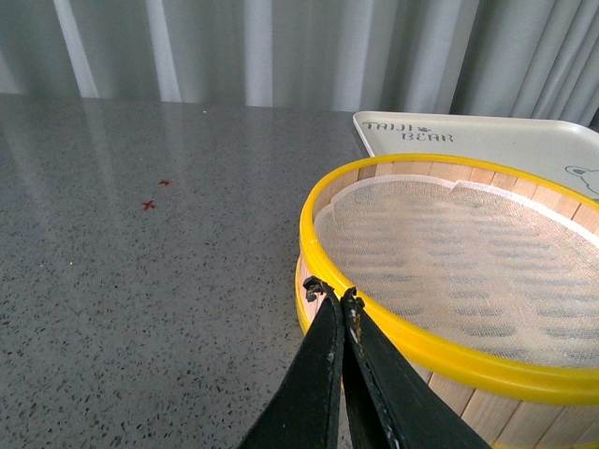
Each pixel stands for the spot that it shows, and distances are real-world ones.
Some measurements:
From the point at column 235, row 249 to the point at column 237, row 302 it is 6.2 centimeters.
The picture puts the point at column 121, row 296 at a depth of 26.0 centimeters.
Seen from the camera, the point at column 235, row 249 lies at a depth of 31.1 centimeters.
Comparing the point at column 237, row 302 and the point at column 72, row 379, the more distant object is the point at column 237, row 302.
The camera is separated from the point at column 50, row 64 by 63.1 centimeters.
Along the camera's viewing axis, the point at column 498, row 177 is 31.7 centimeters out.
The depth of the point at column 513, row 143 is 57.8 centimeters.
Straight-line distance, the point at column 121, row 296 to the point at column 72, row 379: 6.5 centimeters.
